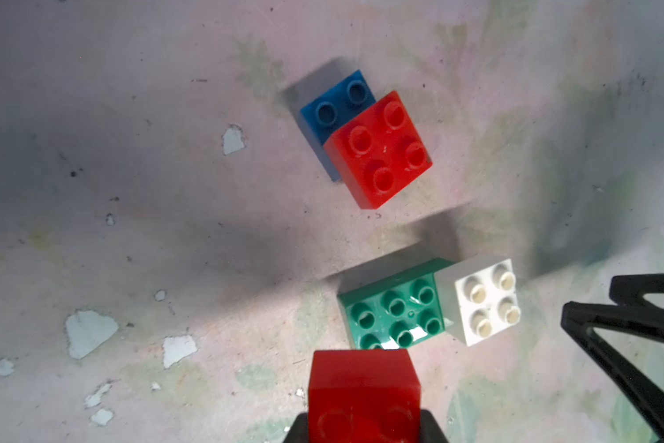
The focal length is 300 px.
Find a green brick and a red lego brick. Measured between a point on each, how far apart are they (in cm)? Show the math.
Green brick: pixel (392, 309), depth ≈ 14.4 cm
Red lego brick: pixel (362, 383), depth ≈ 8.1 cm
Offset across the image ≈ 1.5 cm
Depth offset = 14.4 - 8.1 = 6.3 cm
Distance = sqrt(offset across the image^2 + depth offset^2) = sqrt(1.5^2 + 6.3^2) = 6.5 cm
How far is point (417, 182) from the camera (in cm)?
15.9
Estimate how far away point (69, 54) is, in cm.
11.3
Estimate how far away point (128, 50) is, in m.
0.118
